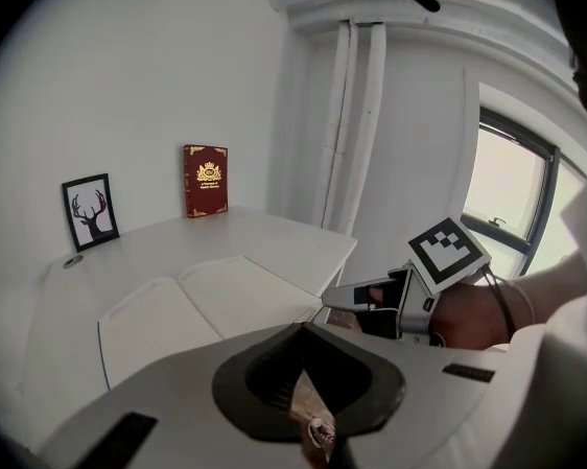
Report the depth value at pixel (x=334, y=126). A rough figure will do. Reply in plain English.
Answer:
From where the picture was taken, pixel (x=334, y=126) is about 738mm away.
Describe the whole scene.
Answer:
A white desk stands against plain white walls, with a black-framed picture of a deer silhouette and a dark red, gold-decorated book standing towards the back. A flat white item that looks like an open blank book lies nearer the camera. On the right, a person's arm is beside a gripper device with a black and white square marker, and there are white pipes and a dark-framed window behind.
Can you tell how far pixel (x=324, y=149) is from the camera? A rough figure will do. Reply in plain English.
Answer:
Pixel (x=324, y=149) is at a depth of 803mm.
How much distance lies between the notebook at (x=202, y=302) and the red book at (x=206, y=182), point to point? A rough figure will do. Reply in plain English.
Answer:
The distance separating the notebook at (x=202, y=302) and the red book at (x=206, y=182) is roughly 509mm.
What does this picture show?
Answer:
A white desk holds a framed deer picture, an upright dark red book with gold decoration and what looks like a blank open book, with a gripper device and a person's arm at the right.
